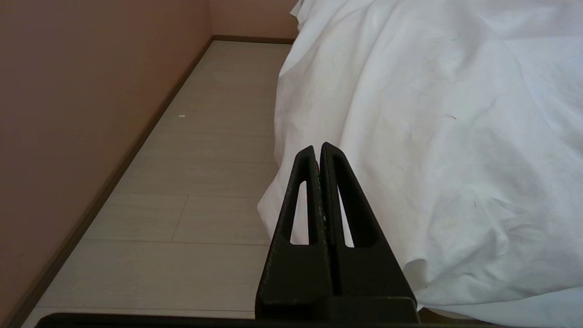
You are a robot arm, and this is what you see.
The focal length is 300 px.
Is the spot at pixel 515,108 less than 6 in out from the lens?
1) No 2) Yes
1
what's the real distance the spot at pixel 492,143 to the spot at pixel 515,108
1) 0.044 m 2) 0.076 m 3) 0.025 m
1
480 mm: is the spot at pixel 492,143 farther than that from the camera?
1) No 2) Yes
1
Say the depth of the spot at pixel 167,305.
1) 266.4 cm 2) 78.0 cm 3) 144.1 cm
2
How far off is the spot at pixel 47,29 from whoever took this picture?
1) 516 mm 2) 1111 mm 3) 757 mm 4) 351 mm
3
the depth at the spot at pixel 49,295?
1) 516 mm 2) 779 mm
2
